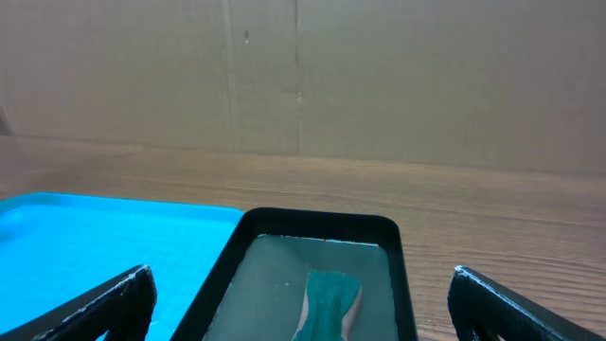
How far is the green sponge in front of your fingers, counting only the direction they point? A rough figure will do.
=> 144 mm
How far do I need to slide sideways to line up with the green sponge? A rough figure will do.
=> right 31 mm
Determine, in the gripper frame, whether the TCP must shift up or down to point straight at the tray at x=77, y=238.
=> down
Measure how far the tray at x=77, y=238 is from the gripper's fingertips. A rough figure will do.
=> 442 mm
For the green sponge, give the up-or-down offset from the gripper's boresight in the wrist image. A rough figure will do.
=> down 152 mm
